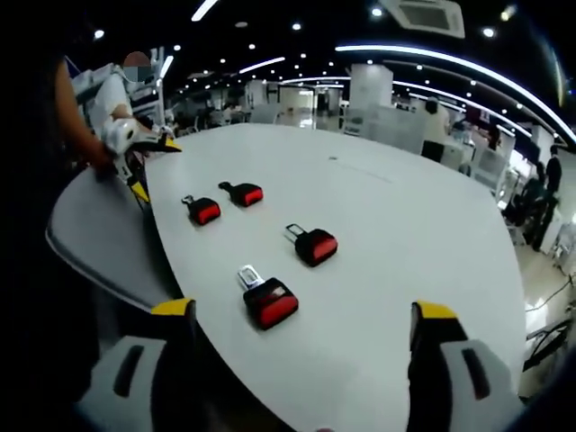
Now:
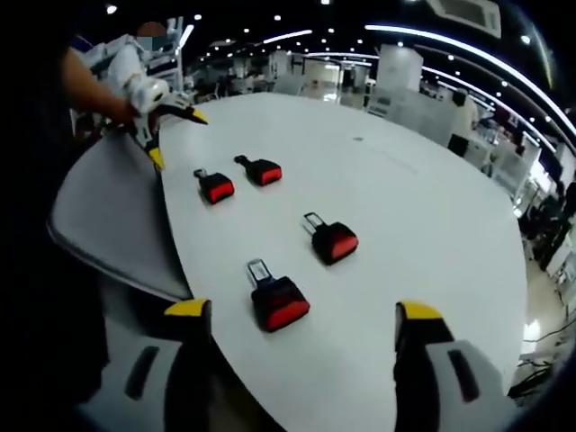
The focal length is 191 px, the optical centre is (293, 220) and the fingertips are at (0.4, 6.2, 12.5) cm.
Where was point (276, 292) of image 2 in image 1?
[265, 291]
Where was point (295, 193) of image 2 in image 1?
[277, 210]
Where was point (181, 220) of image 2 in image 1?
[173, 242]
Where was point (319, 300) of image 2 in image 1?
[307, 297]
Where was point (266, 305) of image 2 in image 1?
[257, 304]
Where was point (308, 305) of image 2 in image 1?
[296, 300]
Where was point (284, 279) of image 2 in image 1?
[272, 280]
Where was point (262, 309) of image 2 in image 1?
[254, 308]
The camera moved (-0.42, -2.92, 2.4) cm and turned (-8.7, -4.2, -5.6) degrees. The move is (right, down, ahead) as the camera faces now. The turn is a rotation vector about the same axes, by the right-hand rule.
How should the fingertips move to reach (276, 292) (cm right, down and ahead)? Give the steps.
Match in image 1: (265, 291)
Lens distortion: small
Corrected for the turn = (265, 291) rotated by (8.7, 4.2, 5.6) degrees = (275, 257)
Shift in y = 257 - 292 = -35 px
Pixels from centre = 257 - 220 = 37 px
Depth = (focal length × move down - pixels from centre × move ahead) / shift = (191 × (-2.92) - 37 × 2.4) / (-35) = (-557.72 - 88.8) / (-35) = -646.52 / (-35) = 18.5 cm
Right of the camera ≈ -1.7 cm
Down from the camera ≈ 7.4 cm
From the fingertips = (right, down, depth) - fingertips = (-1.7, 7.4, 18.5) - (0.4, 6.2, 12.5) = (-2.1, 1.2, 6.0) cm
Between the fingers? no
